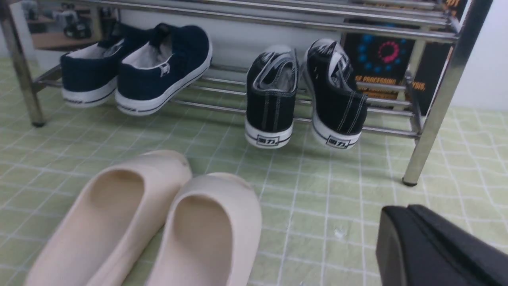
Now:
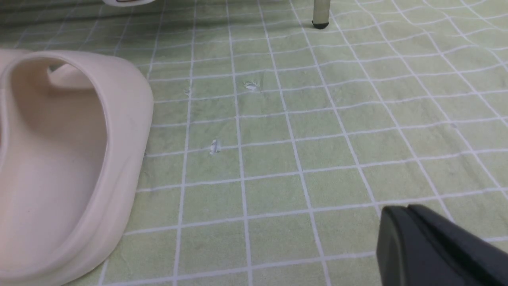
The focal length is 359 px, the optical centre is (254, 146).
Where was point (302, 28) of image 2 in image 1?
[392, 182]
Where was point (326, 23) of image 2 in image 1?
[415, 183]
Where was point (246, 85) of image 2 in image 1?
[335, 230]
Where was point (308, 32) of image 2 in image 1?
[397, 188]
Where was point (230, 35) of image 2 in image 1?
[330, 171]
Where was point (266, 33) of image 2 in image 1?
[360, 178]
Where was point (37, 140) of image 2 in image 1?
[180, 250]
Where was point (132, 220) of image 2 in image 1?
out of view
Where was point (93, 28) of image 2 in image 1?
[223, 134]
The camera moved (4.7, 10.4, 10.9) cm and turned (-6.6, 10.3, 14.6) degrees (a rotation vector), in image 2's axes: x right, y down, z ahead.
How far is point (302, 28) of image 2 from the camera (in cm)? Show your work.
Match in image 1: (392, 182)
Lens distortion: small
Corrected for the turn = (392, 182) rotated by (6.6, -10.3, -14.6) degrees = (322, 114)
Disparity in y = 114 - 28 = 86 px
Pixels from centre = 114 - 146 = -32 px
Depth = (focal length * move down - pixels from centre * move ahead) / disparity = (359 * 10.4 - (-32) * 10.9) / 86 = (3733.6 - (-348.8)) / 86 = 4082.4 / 86 = 47.5 cm
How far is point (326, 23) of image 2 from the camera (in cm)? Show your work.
Match in image 1: (415, 183)
Lens distortion: small
Corrected for the turn = (415, 183) rotated by (6.6, -10.3, -14.6) degrees = (342, 110)
Disparity in y = 110 - 23 = 87 px
Pixels from centre = 110 - 146 = -36 px
Depth = (focal length * move down - pixels from centre * move ahead) / disparity = (359 * 10.4 - (-36) * 10.9) / 87 = (3733.6 - (-392.4)) / 87 = 4126 / 87 = 47.4 cm
